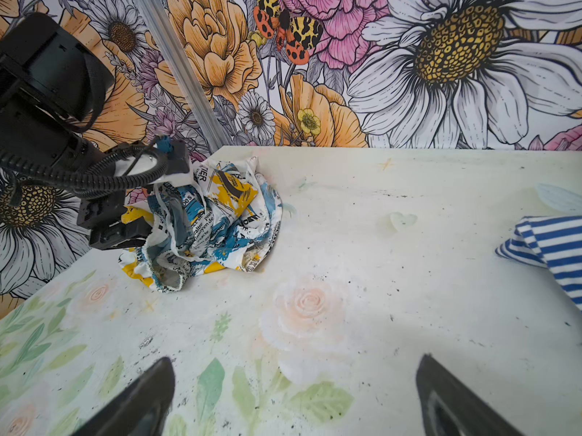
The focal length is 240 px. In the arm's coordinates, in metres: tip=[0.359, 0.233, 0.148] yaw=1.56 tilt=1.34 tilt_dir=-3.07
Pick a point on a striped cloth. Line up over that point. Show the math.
Striped cloth: at (569, 241)
Where the gripper would land: below the image
Gap right in the image: about 0.185 m
Gap up in the image: about 0.090 m
Image right, in the arm's axes = (cos(yaw), sin(yaw)) = (cos(1.56), sin(1.56)) = (0.011, 1.000)
Image up, in the arm's axes = (-sin(yaw), cos(yaw)) = (-1.000, 0.011)
Move = gap right * image right + gap up * image up = 0.185 * (0.011, 1.000) + 0.090 * (-1.000, 0.011) = (-0.088, 0.186) m
New position = tip + move = (0.359, 0.233) + (-0.088, 0.186) = (0.271, 0.419) m
Length of the move = sqrt((-0.088)^2 + 0.186^2) = 0.206 m
Lined up already (within 0.02 m)? 0.206 >= 0.02, so no
